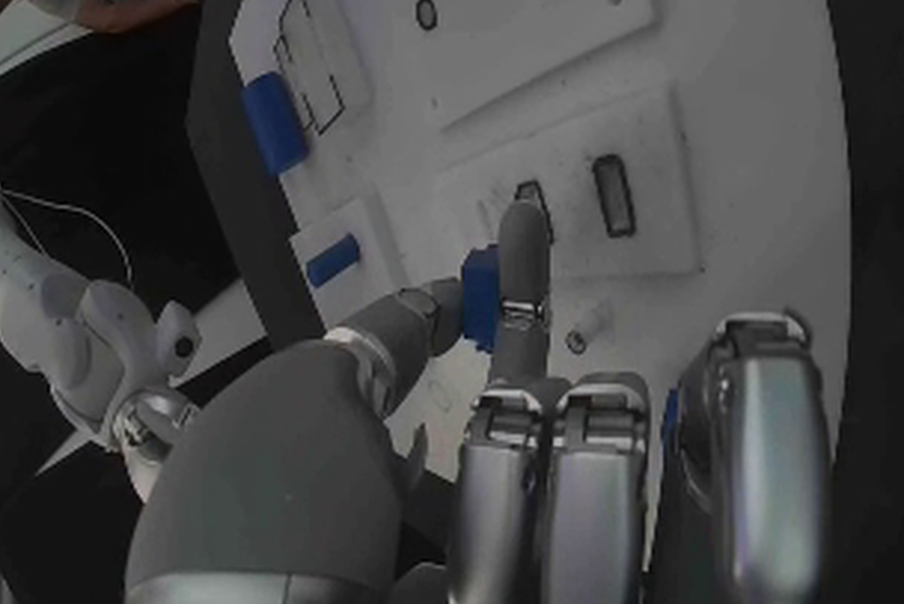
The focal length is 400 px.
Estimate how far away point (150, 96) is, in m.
1.157
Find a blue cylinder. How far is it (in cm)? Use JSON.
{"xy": [272, 114], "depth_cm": 25.3}
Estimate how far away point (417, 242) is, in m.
0.234
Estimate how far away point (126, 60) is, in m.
1.060
